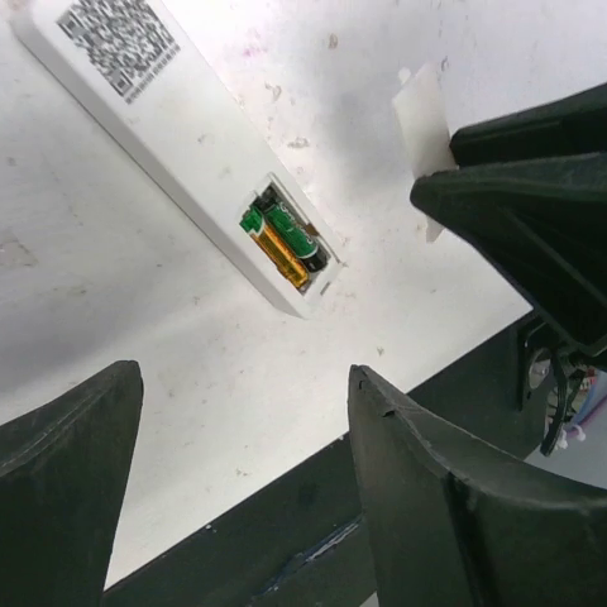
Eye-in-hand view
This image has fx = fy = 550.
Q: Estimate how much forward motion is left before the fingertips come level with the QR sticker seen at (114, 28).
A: 0.078 meters
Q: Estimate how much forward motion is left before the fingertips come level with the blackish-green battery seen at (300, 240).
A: 0.079 meters
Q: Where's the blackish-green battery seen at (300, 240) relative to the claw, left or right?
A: Right
